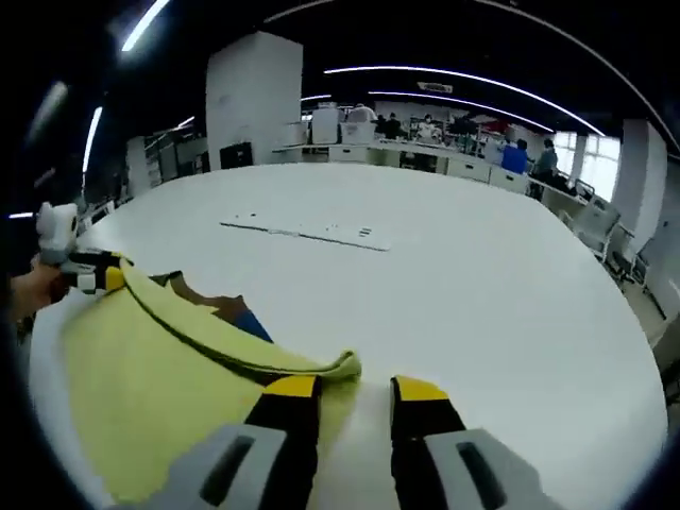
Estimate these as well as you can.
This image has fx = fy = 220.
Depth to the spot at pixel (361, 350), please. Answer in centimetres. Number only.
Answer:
14.2
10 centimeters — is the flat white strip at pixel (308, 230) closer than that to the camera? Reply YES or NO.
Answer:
NO
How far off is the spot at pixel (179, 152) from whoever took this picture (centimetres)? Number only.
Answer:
376.4
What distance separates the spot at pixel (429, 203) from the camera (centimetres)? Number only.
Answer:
40.3
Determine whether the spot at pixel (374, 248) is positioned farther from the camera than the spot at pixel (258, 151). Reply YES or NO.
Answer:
NO
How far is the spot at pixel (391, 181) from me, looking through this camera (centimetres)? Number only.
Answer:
55.6
